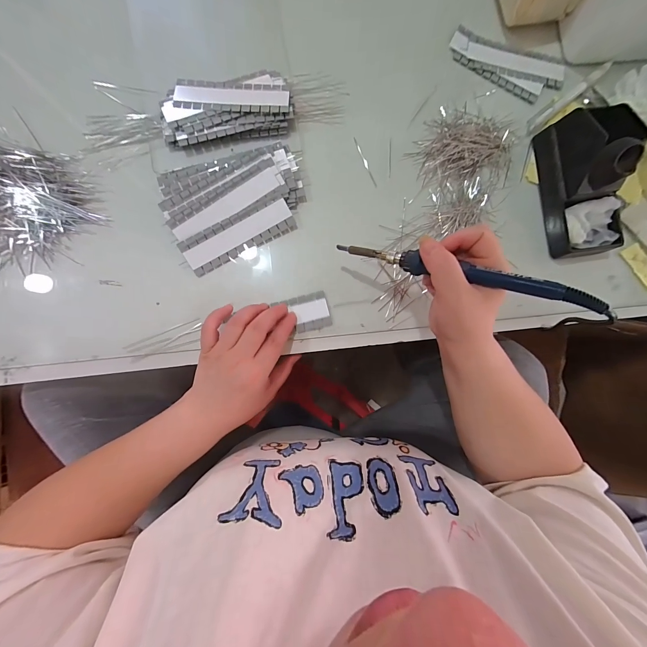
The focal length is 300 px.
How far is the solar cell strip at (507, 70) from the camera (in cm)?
37.0
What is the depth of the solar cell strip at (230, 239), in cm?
33.6
